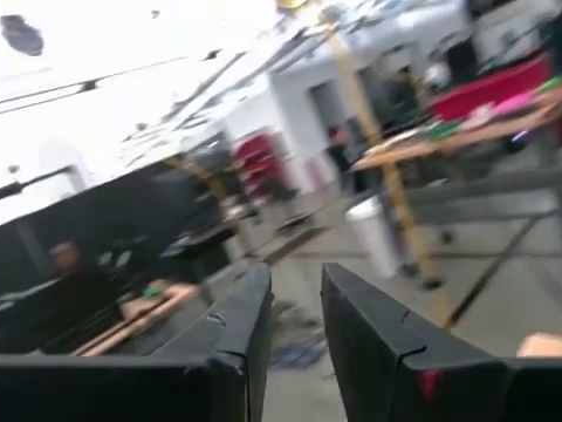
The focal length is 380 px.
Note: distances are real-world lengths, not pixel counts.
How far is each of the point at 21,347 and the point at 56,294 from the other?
309mm

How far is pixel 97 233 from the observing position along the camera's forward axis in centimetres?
261.3

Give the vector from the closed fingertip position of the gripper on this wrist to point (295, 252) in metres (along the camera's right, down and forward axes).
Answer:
(0.169, 0.490, 4.562)

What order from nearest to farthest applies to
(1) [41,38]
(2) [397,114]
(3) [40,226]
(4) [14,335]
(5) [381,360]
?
(5) [381,360] → (4) [14,335] → (3) [40,226] → (1) [41,38] → (2) [397,114]

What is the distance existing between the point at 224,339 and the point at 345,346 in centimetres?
3.5

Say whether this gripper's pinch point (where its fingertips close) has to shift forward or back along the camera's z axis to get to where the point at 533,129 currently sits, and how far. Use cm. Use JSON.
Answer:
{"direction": "forward", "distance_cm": 181.7}

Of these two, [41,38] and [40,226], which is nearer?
[40,226]

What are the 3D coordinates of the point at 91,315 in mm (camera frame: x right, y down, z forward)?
(-1096, 607, 2140)

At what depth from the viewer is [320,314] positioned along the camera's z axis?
2987 millimetres

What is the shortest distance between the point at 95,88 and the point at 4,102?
749 mm

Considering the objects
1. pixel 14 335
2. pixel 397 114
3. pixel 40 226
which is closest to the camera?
pixel 14 335

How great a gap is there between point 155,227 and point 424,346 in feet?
9.462

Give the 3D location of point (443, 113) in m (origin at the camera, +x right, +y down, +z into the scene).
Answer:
(1.075, -0.649, 2.558)

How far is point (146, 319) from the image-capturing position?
7.076ft

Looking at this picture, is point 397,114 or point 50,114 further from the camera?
point 397,114

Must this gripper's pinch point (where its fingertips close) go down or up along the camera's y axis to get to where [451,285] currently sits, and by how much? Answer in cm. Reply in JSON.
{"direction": "down", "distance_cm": 50.8}

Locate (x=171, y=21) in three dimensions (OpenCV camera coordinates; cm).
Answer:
(-113.7, -196.1, 389.0)

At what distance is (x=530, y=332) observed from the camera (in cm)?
199.7

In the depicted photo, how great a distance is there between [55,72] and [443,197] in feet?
10.729

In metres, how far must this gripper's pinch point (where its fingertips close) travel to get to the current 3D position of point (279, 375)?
2.560

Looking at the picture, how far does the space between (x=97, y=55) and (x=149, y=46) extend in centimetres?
53.4

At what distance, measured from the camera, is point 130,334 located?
6.904 ft

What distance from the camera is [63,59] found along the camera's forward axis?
322.4 cm

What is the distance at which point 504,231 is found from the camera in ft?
10.279

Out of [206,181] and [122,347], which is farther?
[206,181]

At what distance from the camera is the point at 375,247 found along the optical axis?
3.152 m

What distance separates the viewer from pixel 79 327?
82.01 inches
